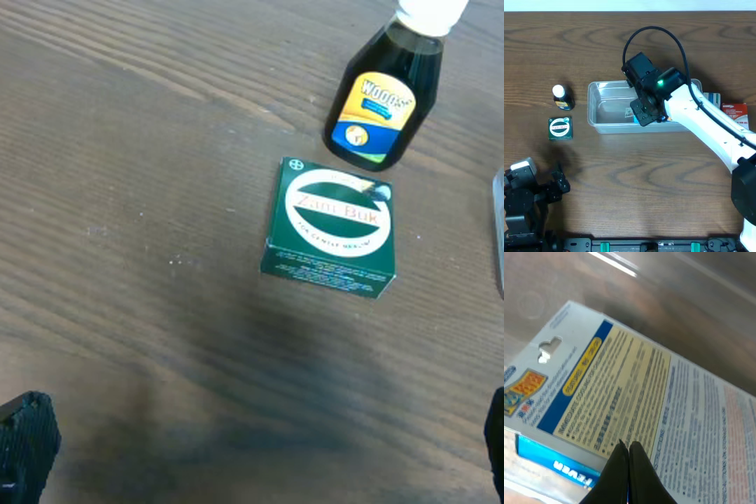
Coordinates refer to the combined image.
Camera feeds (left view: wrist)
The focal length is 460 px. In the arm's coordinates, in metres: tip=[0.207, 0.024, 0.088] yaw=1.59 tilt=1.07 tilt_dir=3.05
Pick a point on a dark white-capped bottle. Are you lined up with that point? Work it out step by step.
Dark white-capped bottle: pixel (378, 114)
Spot straight below the gripper: (205, 483)
Gap right in the picture ≈ 0.080 m
Gap up in the picture ≈ 0.187 m
Picture right, in the arm's axes = (cos(yaw), sin(yaw)) = (cos(1.59), sin(1.59)) = (-0.019, 1.000)
Picture up, in the arm's axes = (-sin(yaw), cos(yaw)) = (-1.000, -0.019)
Move = gap right × picture right + gap up × picture up = 0.080 × (-0.019, 1.000) + 0.187 × (-1.000, -0.019) = (-0.189, 0.076) m
Target = tip + move = (0.207, 0.024) + (-0.189, 0.076) = (0.018, 0.100) m
Distance to move = √((-0.189)² + 0.076²) = 0.204 m
Lined up (within 0.02 m)? 0.204 ≥ 0.02, so no
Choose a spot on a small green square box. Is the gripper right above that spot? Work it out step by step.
Small green square box: pixel (330, 230)
Spot straight below the gripper: (205, 483)
Gap right in the picture ≈ 0.050 m
Gap up in the picture ≈ 0.111 m
Picture right, in the arm's axes = (cos(yaw), sin(yaw)) = (cos(1.59), sin(1.59)) = (-0.019, 1.000)
Picture up, in the arm's axes = (-sin(yaw), cos(yaw)) = (-1.000, -0.019)
Move = gap right × picture right + gap up × picture up = 0.050 × (-0.019, 1.000) + 0.111 × (-1.000, -0.019) = (-0.112, 0.048) m
Target = tip + move = (0.207, 0.024) + (-0.112, 0.048) = (0.095, 0.072) m
Distance to move = √((-0.112)² + 0.048²) = 0.122 m
Lined up (within 0.02 m)? 0.122 ≥ 0.02, so no
